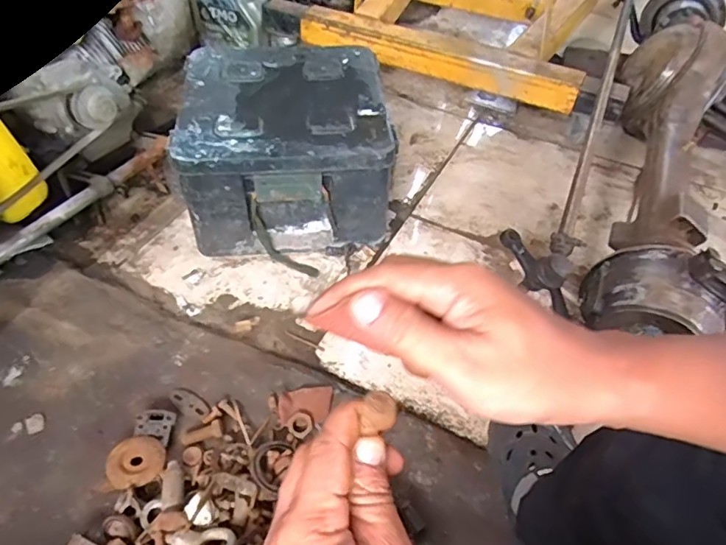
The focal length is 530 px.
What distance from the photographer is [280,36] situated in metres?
1.280

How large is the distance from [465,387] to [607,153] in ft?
3.706

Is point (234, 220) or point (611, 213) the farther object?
point (611, 213)

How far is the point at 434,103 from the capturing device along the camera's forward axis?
129.3 centimetres

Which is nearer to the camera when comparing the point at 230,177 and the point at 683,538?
the point at 683,538

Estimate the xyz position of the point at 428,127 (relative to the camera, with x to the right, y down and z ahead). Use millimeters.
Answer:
(154, -343, 1239)

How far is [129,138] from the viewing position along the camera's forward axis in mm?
979

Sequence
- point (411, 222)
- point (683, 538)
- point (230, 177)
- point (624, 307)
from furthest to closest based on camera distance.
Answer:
1. point (411, 222)
2. point (230, 177)
3. point (624, 307)
4. point (683, 538)

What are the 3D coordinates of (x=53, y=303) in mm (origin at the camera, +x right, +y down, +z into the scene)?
(-495, 50, 841)

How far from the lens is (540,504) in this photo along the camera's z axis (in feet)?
1.737

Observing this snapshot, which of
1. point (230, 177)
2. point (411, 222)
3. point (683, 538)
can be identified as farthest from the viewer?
point (411, 222)

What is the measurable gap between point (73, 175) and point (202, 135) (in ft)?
0.864

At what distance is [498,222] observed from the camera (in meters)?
1.027

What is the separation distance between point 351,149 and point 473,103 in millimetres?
587

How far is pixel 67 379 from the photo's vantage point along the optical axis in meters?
0.773

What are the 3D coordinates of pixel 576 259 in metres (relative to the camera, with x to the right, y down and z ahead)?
(0.404, -0.024, 0.994)

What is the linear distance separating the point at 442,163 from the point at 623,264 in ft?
1.729

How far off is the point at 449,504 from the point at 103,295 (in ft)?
2.039

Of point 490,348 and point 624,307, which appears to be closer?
point 490,348

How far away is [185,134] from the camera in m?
0.836

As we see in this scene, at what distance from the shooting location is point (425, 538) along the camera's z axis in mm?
662

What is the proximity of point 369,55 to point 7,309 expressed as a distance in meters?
0.767

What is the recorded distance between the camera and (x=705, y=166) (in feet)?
3.725
